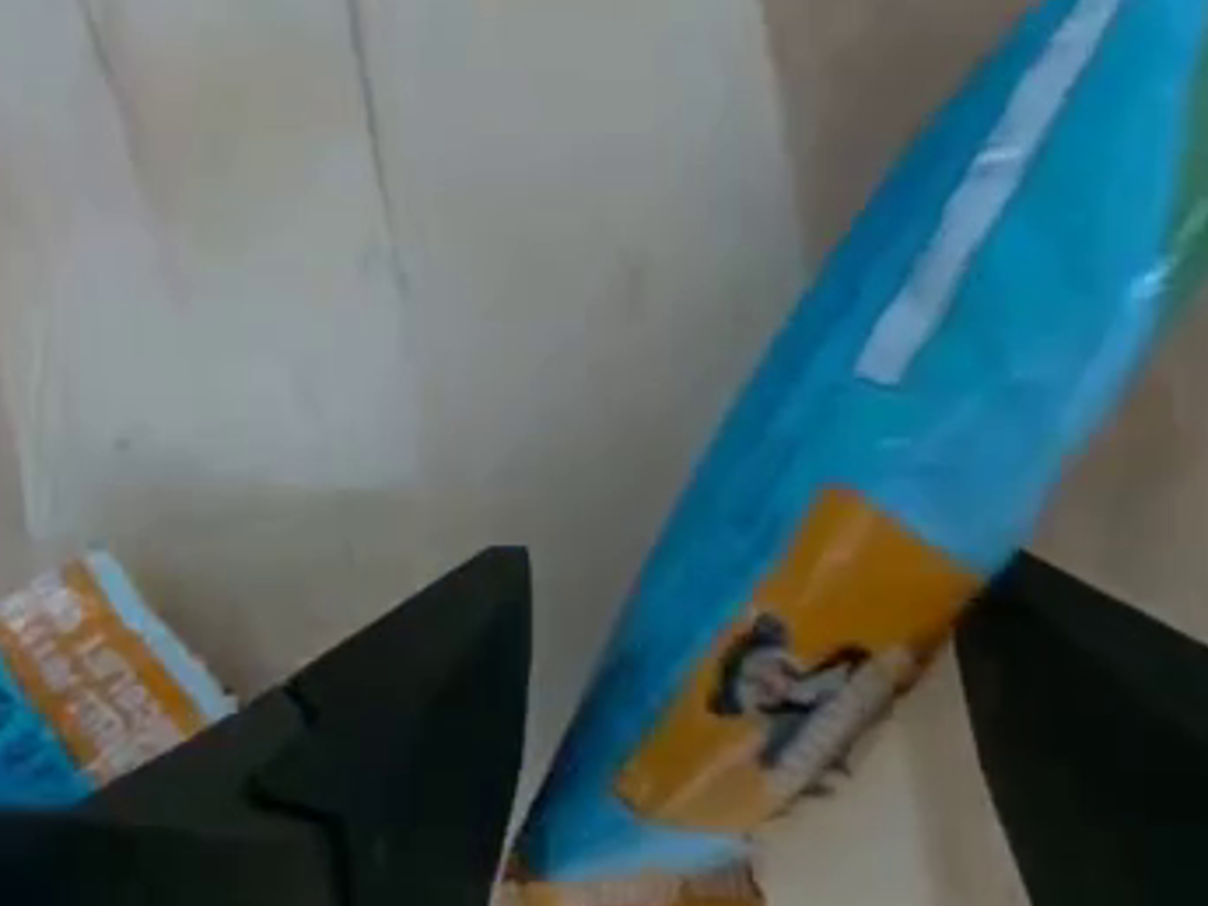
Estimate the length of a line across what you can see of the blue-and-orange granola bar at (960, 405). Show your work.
True size ≈ 2.7 cm
Edge pixels: (807, 295), (1060, 477)
Size in pixels = √((1060 - 807)² + (477 - 295)²) = 312 px
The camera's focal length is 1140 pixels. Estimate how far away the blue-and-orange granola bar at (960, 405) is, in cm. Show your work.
Distance from the camera = focal length × true size / size in pixels = 1140 × 2.7 / 312 = 9.9 cm
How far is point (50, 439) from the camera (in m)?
0.120
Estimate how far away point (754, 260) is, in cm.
12.2
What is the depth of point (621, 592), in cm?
12.2
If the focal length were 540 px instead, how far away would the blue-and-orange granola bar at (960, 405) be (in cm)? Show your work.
Distance from the camera = focal length × true size / size in pixels = 540 × 2.7 / 312 = 4.7 cm
